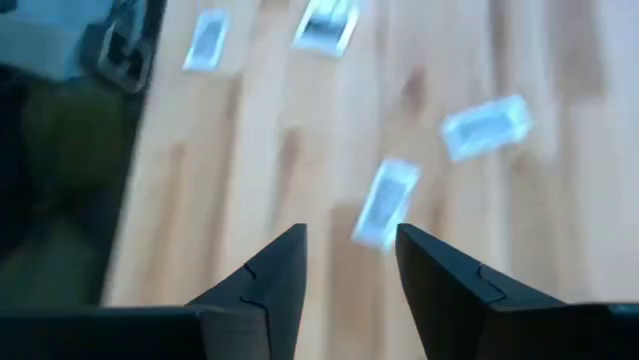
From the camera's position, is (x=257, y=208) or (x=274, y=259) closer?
(x=274, y=259)

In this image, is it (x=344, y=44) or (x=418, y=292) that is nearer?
(x=418, y=292)

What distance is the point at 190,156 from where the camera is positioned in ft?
0.93

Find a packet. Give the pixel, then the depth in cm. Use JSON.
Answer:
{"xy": [384, 203], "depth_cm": 25.2}

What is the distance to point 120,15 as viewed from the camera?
11.25 inches

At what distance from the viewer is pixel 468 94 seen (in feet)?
0.88

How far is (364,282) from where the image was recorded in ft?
0.79

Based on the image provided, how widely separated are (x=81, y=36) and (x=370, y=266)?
1.004ft

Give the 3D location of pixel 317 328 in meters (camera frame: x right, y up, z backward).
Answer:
(-0.007, -0.108, -0.236)

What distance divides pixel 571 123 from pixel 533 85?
42 mm

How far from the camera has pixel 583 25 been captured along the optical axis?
0.885ft

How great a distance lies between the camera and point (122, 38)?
27.4 centimetres

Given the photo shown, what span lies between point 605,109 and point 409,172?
0.16 meters

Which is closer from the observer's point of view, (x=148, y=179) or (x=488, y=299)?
(x=488, y=299)

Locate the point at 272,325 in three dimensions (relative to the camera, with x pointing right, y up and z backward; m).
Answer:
(-0.011, -0.028, -0.062)

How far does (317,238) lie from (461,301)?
191 millimetres

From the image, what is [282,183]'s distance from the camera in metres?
0.27

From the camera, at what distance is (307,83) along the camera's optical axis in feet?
0.94
